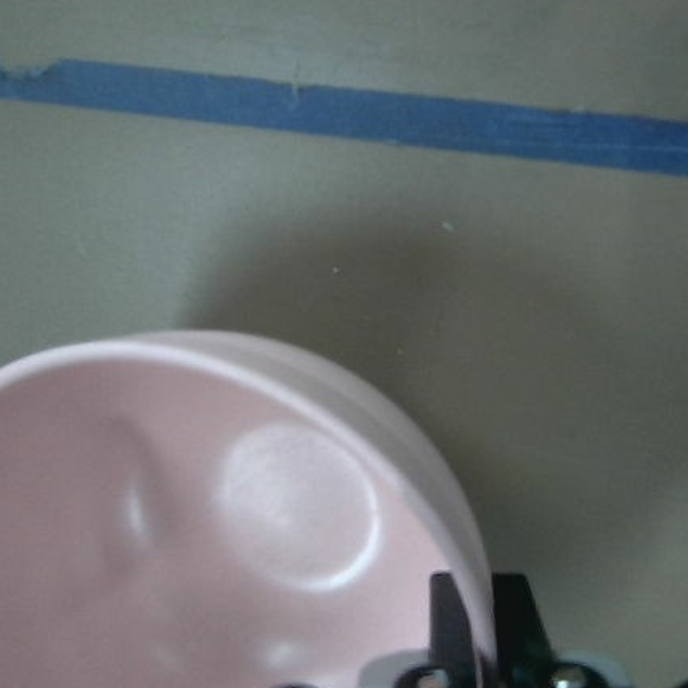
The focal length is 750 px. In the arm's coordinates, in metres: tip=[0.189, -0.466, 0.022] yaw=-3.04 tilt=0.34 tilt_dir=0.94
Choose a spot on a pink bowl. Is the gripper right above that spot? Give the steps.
Pink bowl: pixel (172, 526)
Going straight down, the gripper lands at: (497, 547)
Offset right in the picture ≈ -0.080 m
Offset up in the picture ≈ 0.006 m
Picture right, in the arm's axes = (cos(yaw), sin(yaw)) = (cos(-3.04), sin(-3.04)) = (-0.995, -0.101)
Picture up, in the arm's axes = (-sin(yaw), cos(yaw)) = (0.101, -0.995)
Move = offset right * picture right + offset up * picture up = -0.080 * (-0.995, -0.101) + 0.006 * (0.101, -0.995) = (0.080, 0.002) m
New position = tip + move = (0.189, -0.466) + (0.080, 0.002) = (0.269, -0.464) m
Distance to move = sqrt(0.080^2 + 0.002^2) = 0.080 m
Lined up (within 0.02 m)? 0.080 >= 0.02, so no
